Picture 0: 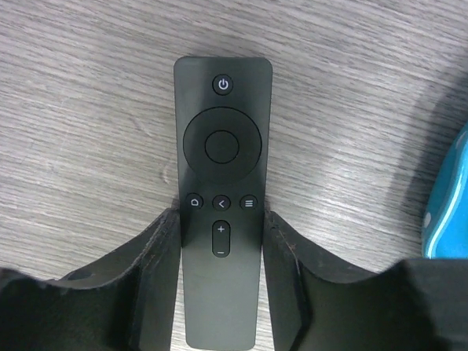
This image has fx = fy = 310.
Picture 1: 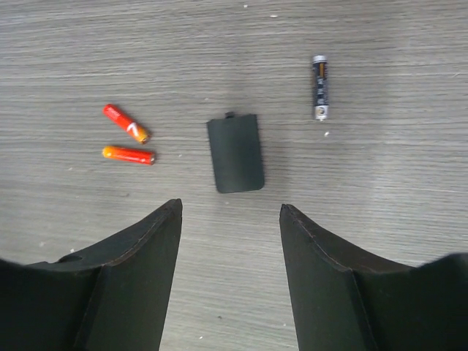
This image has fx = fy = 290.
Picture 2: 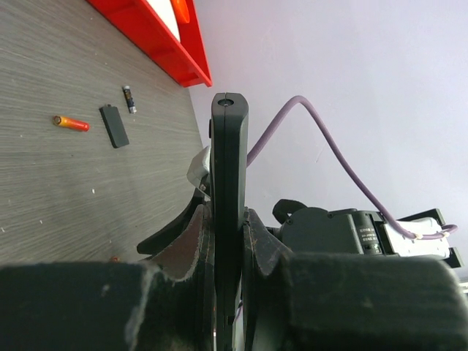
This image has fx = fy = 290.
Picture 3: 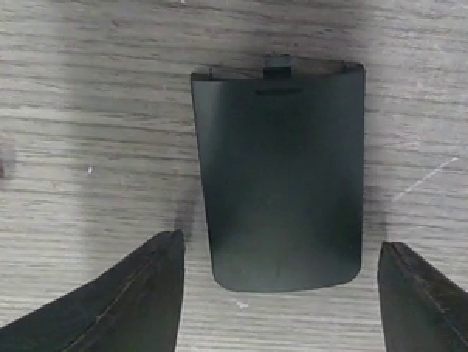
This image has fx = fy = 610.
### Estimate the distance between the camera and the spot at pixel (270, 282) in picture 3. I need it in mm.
154

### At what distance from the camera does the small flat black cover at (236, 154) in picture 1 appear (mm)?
215

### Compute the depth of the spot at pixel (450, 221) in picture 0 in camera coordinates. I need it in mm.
140

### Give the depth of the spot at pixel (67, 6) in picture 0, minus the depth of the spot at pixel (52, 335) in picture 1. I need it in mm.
67

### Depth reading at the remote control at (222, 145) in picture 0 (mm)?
123

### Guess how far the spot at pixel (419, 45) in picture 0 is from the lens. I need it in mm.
125

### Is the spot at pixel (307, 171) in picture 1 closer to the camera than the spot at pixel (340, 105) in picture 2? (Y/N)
Y

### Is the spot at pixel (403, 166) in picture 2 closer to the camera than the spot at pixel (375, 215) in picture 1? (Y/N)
N

